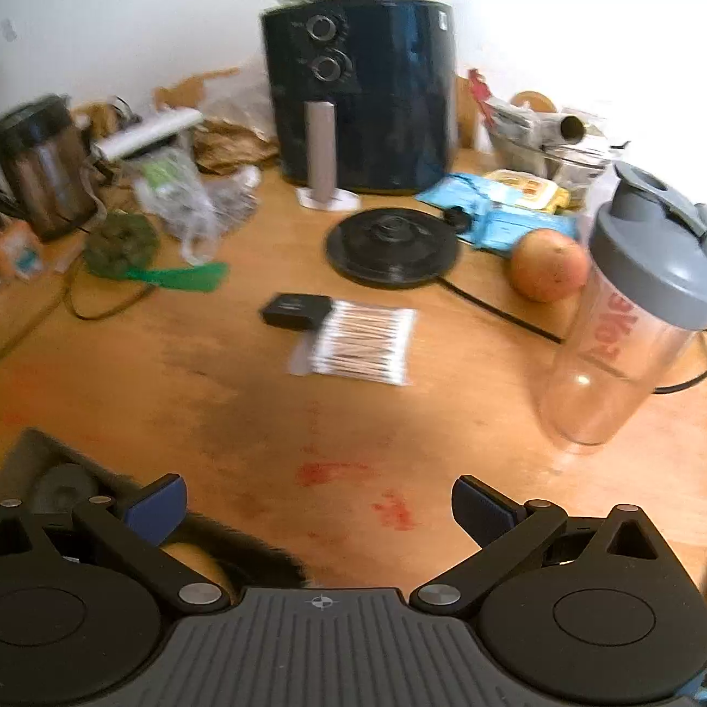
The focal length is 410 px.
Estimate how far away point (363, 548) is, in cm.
23.2
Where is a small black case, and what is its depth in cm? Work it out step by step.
Location: (297, 309)
Endpoints: (294, 331), (297, 293)
Size in pixels = sqrt((297 - 294)**2 + (331 - 293)**2) = 38 px
Real size ~ 3.4 cm
Distance = focal length * real size / size in pixels = 410 * 3.4 / 38 = 36.7 cm
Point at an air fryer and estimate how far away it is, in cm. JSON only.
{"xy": [364, 93], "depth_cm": 37.9}
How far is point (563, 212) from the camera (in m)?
0.425
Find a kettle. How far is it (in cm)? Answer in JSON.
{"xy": [45, 168], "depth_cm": 43.5}
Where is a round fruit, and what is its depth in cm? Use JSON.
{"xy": [549, 263], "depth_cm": 32.6}
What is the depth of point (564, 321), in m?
0.344
